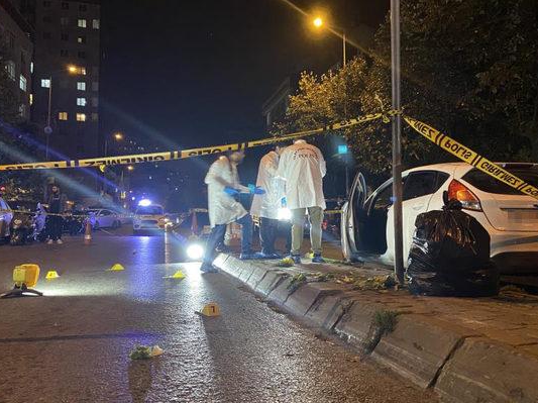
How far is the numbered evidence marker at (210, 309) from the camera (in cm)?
585.5
